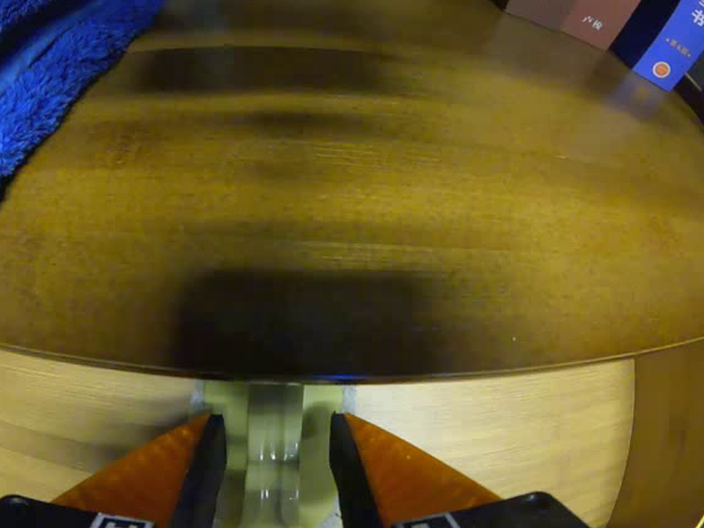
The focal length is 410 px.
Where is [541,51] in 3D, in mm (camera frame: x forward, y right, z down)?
(148, 94, -110)

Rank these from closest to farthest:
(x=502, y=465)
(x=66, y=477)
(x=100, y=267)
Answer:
(x=100, y=267) < (x=66, y=477) < (x=502, y=465)

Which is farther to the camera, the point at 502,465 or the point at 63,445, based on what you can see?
the point at 502,465

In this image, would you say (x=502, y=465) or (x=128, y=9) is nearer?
(x=128, y=9)

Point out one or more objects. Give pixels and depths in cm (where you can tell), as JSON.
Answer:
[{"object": "countertop", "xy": [348, 205], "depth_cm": 9.2}, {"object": "pale handle", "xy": [274, 459]}]

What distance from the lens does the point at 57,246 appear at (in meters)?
0.07

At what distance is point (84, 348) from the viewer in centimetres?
6.8

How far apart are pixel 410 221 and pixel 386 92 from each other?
0.05 m

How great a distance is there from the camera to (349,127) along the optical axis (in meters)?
0.10

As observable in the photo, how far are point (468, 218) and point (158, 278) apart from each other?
74 millimetres

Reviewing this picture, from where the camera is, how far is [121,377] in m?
0.17

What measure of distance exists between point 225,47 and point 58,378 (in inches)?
7.71

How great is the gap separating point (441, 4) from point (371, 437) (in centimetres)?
20.9

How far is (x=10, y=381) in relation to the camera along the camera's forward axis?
153 millimetres

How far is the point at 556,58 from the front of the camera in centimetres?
14.8

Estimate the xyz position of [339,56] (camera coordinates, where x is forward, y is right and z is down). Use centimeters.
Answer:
(11.6, -0.1, -7.8)

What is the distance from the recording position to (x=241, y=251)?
8.3 centimetres

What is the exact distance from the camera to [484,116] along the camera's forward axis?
0.12 m
